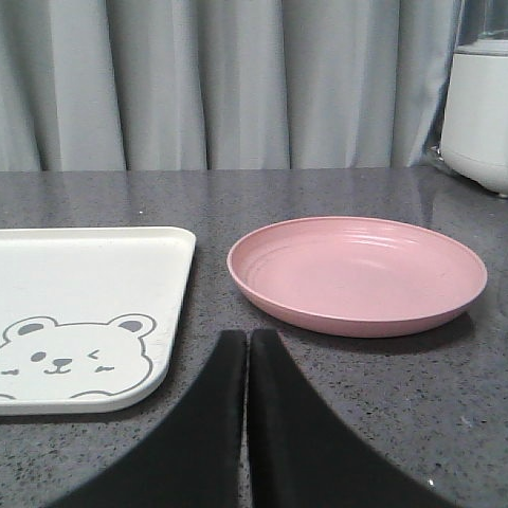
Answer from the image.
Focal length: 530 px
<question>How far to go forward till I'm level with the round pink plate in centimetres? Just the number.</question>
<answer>29.6</answer>
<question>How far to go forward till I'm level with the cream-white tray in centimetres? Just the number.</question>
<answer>23.5</answer>
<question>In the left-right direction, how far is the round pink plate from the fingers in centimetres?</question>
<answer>right by 7.7</answer>
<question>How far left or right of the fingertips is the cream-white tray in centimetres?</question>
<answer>left by 15.1</answer>
